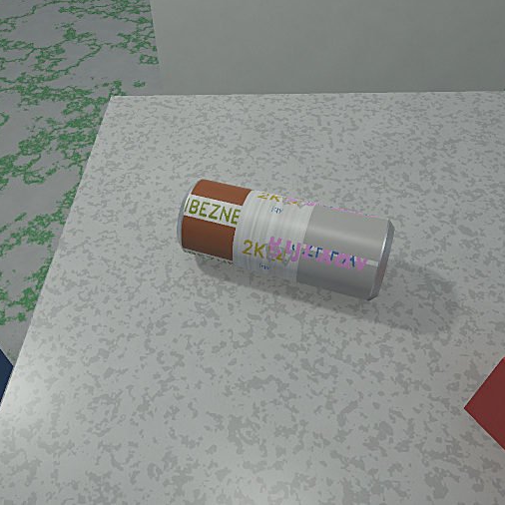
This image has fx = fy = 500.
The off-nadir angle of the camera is 40°.
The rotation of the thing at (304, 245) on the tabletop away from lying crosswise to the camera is 18°.
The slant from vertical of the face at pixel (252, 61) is 0°.
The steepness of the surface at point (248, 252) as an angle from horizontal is 74°.
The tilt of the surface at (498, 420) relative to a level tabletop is 90°.
